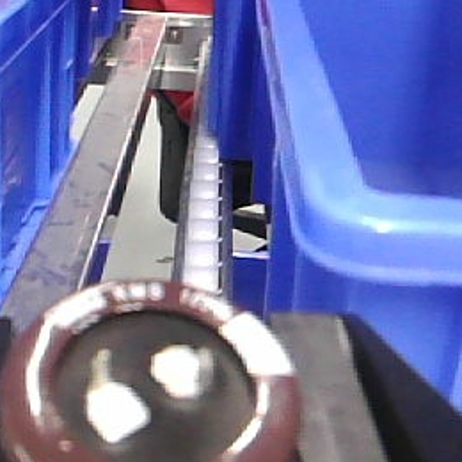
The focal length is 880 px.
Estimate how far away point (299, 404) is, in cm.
8.6
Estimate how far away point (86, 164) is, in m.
0.648
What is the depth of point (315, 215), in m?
0.216
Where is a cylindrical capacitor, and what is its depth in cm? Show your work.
Position in the image: (150, 395)
Opposite edges: (0, 438), (295, 438)
Span in pixels = 295 - 0 = 295 px
True span: about 2.7 cm
Depth = focal length * true span / span in pixels = 880 * 2.7 / 295 = 8.1 cm
